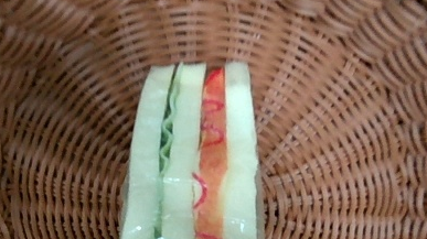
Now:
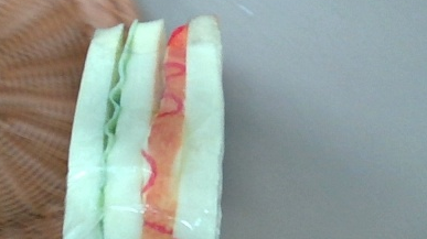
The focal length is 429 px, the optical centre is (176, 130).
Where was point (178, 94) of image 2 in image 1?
moved
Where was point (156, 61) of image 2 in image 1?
moved
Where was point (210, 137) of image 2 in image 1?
moved
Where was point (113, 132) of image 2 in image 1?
moved
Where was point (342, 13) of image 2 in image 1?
out of view
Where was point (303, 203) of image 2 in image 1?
out of view
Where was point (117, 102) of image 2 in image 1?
moved
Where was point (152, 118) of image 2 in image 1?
moved
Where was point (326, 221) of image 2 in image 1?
out of view
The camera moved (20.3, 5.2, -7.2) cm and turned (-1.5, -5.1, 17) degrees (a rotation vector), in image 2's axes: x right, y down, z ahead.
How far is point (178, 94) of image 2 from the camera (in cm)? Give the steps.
In image 1: it moved, so can't triangulate
Depth by eye ≈ 14.3 cm
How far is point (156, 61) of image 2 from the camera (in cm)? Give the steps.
In image 1: it moved, so can't triangulate
Depth by eye ≈ 15.2 cm
